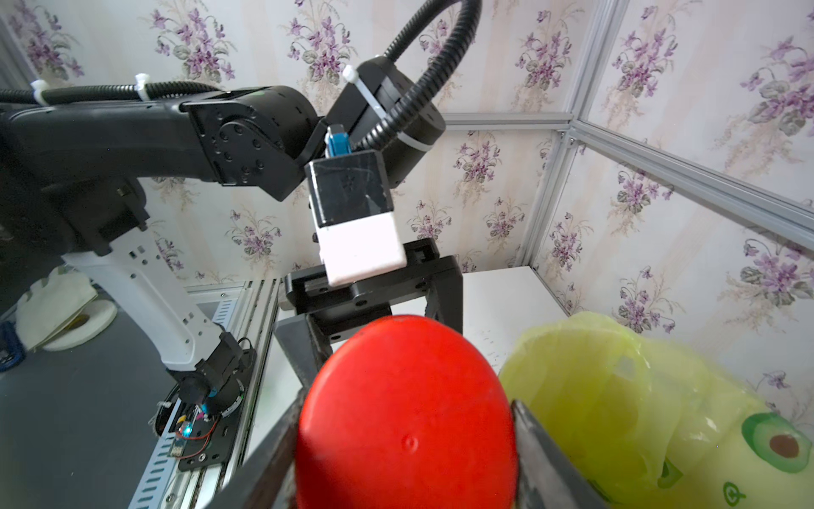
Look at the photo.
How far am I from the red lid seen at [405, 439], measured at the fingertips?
20 millimetres

